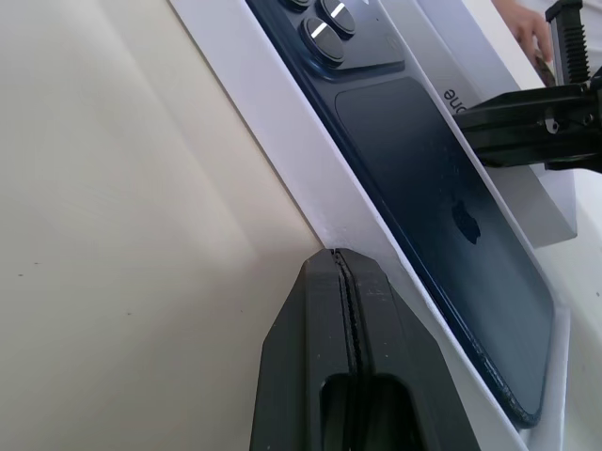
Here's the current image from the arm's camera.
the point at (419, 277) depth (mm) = 90
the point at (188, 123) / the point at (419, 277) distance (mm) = 74
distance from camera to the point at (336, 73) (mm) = 103
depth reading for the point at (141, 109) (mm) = 98
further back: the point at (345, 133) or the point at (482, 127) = point at (482, 127)
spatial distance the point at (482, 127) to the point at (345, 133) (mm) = 98
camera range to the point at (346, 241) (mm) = 96
